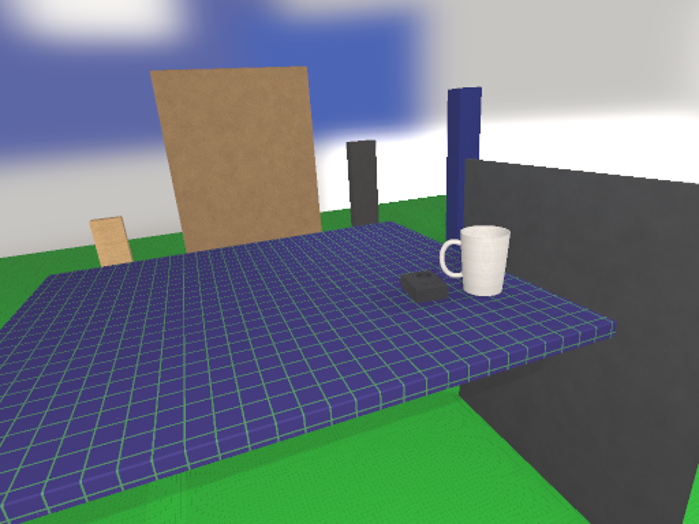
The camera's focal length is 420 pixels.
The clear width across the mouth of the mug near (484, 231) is 8.7 cm.
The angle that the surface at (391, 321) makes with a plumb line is 90 deg.
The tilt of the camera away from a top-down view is 71 deg.
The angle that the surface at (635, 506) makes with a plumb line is 0 deg.
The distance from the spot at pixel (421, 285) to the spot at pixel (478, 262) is 11.5 cm.
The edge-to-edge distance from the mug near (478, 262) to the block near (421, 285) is 1.5 cm.
